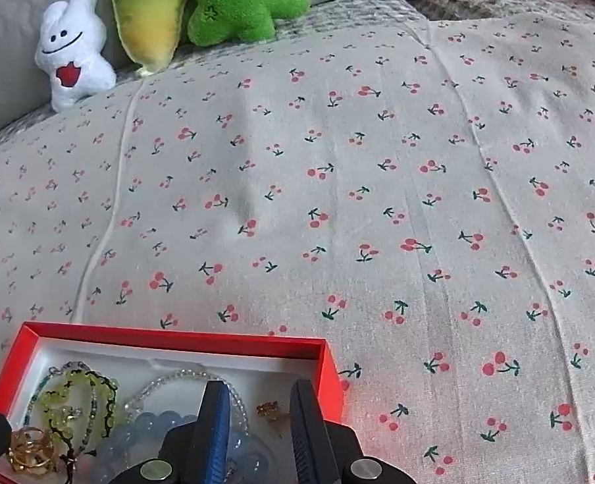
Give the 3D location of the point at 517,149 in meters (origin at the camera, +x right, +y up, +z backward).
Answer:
(0.166, 0.073, -0.270)

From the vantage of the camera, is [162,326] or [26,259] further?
[26,259]

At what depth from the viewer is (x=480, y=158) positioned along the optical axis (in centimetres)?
27.3

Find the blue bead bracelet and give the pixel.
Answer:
(153, 434)

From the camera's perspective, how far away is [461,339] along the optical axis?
188mm

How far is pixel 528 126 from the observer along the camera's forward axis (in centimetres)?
27.4

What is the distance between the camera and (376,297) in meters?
0.212

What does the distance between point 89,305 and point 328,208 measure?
0.180 meters

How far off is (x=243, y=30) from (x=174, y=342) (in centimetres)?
46.3

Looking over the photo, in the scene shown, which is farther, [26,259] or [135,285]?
[26,259]

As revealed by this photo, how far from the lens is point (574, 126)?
26.5cm

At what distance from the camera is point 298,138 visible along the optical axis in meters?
0.310

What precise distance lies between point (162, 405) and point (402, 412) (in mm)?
112

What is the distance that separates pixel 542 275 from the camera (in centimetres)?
19.9

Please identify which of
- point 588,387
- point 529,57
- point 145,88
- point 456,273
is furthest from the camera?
point 145,88

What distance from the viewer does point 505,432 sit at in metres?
0.153

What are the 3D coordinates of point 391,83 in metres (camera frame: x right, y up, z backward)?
(0.080, 0.134, -0.319)

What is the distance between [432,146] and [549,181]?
0.091 metres
